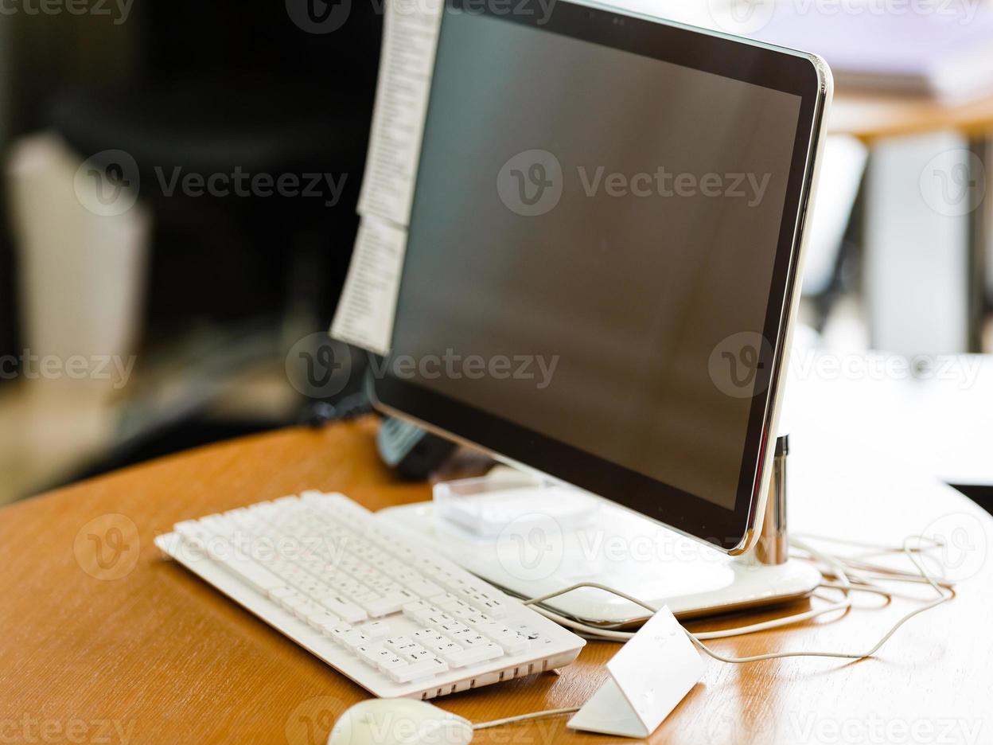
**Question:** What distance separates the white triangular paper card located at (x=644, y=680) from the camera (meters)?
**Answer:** Approximately 1.329 meters.

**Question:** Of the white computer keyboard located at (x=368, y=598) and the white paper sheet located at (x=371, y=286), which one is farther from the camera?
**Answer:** the white paper sheet

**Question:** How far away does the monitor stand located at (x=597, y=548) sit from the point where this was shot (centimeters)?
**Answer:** It's about 159.5 centimeters away.

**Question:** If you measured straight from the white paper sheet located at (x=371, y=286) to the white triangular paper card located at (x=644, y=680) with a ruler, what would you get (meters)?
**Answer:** Straight line: 0.589 meters.

